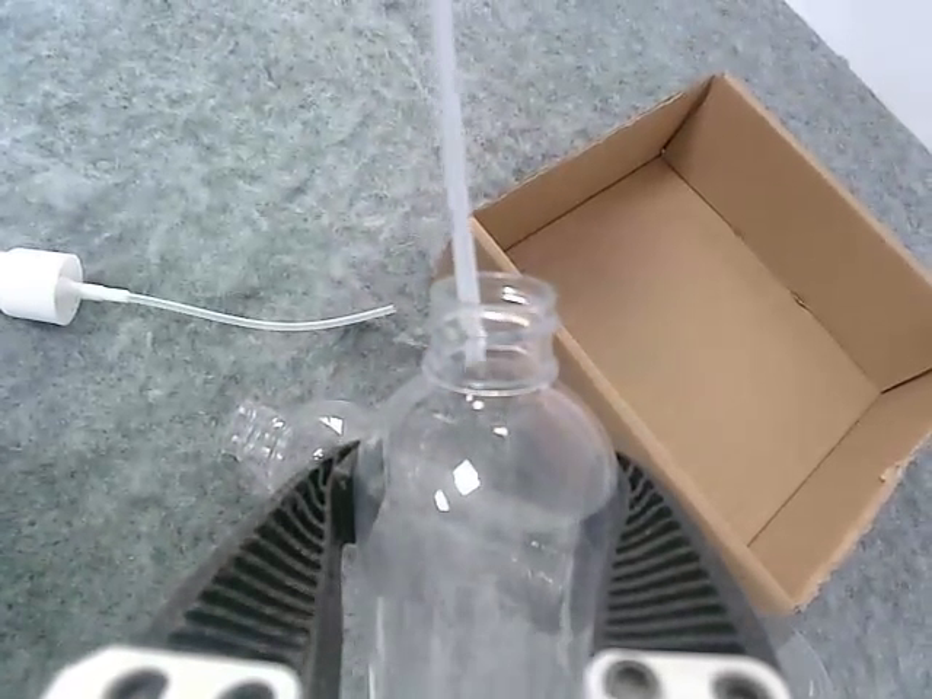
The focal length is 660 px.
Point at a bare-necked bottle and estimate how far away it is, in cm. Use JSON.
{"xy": [487, 476], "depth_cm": 11.2}
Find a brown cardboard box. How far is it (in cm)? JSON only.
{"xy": [746, 342], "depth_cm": 29.1}
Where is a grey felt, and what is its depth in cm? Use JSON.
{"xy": [230, 153], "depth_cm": 27.3}
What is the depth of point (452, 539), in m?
0.114
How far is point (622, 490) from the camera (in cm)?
11.5
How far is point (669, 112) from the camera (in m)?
0.284
